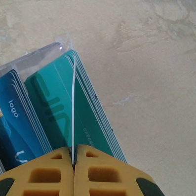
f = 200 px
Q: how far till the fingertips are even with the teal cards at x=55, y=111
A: Approx. 36 mm
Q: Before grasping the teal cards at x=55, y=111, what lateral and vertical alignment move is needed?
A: Left 13 mm, then up 1 mm
